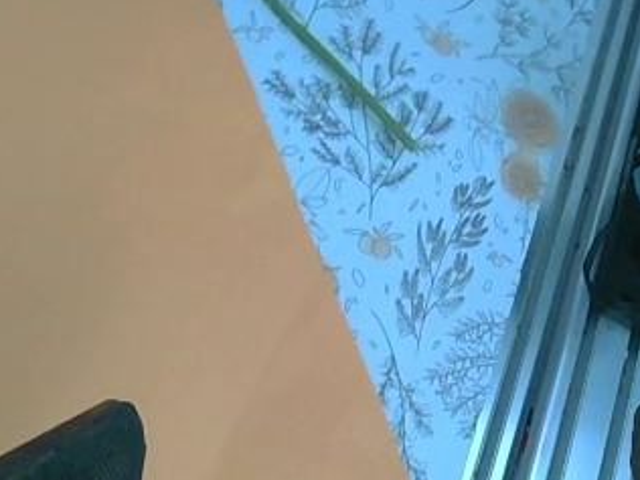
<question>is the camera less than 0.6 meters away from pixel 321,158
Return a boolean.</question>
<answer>True</answer>
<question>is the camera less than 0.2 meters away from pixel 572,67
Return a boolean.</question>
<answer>False</answer>
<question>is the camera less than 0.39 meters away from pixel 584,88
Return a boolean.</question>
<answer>False</answer>
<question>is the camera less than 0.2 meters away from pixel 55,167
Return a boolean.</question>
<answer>False</answer>
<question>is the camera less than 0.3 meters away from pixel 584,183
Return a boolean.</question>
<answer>False</answer>
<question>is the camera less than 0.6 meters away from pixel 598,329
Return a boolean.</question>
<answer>True</answer>
